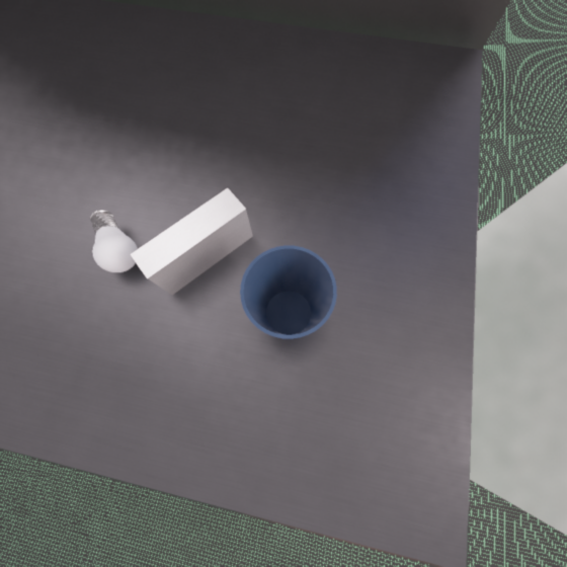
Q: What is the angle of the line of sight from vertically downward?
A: 17°
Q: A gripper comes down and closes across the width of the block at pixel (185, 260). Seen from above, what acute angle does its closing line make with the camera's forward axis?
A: 39°
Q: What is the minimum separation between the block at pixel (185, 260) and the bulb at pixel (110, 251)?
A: 2.3 cm
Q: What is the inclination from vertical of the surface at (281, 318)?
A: 90°
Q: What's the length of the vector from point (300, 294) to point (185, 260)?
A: 13.4 cm
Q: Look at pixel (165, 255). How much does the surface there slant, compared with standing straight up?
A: 90°
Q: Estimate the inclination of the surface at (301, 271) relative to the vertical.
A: 7°
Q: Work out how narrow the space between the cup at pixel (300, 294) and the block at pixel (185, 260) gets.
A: 6.9 cm
